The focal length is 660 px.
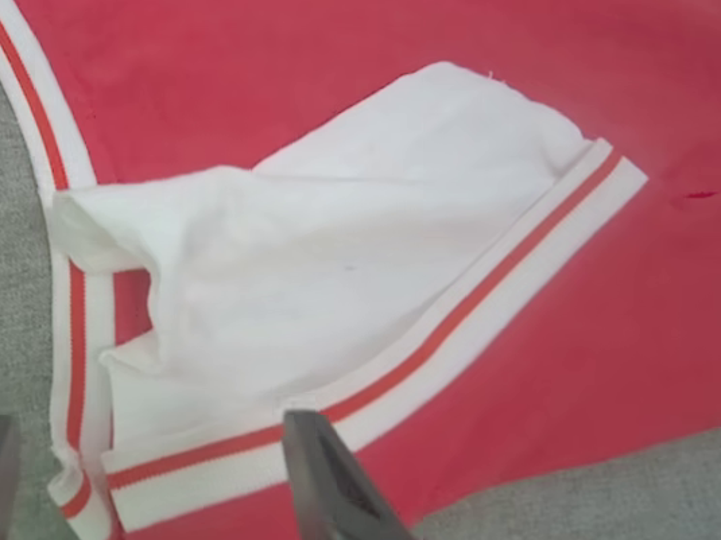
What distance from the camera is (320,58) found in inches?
8.13

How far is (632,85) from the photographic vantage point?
0.787 feet

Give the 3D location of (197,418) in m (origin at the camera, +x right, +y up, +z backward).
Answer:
(-0.035, -0.032, -0.140)

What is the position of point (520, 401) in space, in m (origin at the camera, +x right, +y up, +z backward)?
(0.037, -0.032, -0.171)

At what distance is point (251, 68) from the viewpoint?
0.197m

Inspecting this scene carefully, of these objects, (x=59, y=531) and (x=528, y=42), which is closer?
(x=59, y=531)

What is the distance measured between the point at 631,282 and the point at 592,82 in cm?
7.6

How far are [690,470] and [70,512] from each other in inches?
6.22

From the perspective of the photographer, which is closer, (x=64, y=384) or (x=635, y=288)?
(x=64, y=384)

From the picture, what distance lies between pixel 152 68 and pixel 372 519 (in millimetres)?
150

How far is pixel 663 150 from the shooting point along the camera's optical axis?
9.15 inches

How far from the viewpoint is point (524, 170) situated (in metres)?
0.190

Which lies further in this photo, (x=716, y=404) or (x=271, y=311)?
(x=716, y=404)

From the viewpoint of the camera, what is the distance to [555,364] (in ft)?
0.578

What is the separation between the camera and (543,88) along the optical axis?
23.0 centimetres

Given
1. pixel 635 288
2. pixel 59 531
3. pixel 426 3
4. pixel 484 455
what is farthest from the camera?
pixel 426 3

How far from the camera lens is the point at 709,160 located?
237 millimetres

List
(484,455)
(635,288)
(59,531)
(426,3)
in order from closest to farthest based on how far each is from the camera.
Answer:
1. (59,531)
2. (484,455)
3. (635,288)
4. (426,3)

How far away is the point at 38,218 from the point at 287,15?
101 mm

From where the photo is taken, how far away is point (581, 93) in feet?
0.764

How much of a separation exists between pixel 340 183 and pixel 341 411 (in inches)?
2.07

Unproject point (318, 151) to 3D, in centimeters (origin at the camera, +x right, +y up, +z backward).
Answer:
(-1.2, 3.2, -18.3)

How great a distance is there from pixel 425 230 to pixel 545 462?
0.064m
